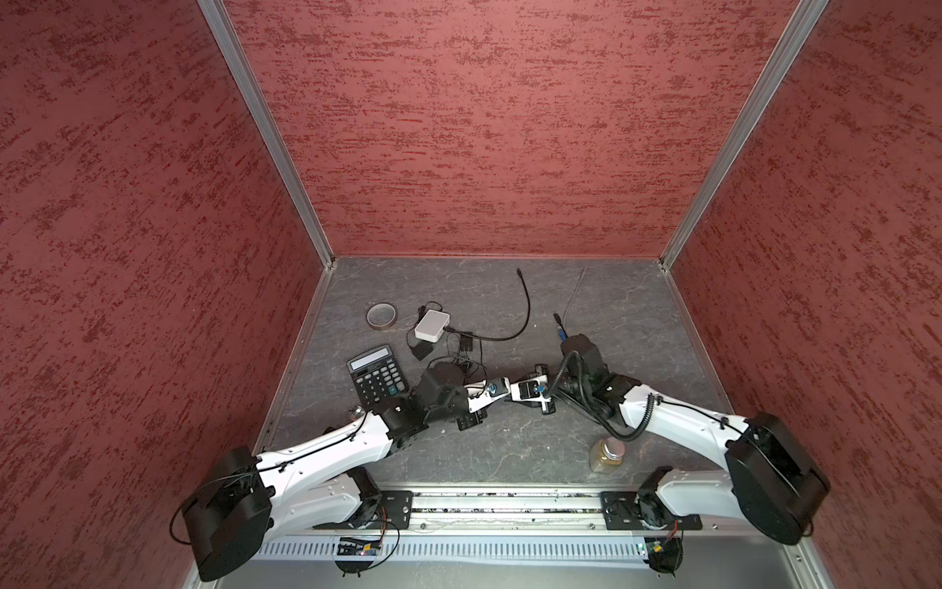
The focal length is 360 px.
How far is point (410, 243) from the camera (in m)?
1.23
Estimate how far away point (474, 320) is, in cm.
107.9
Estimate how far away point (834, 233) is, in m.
0.68
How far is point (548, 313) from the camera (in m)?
1.09
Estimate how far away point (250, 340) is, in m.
0.86
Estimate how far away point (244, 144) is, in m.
0.84
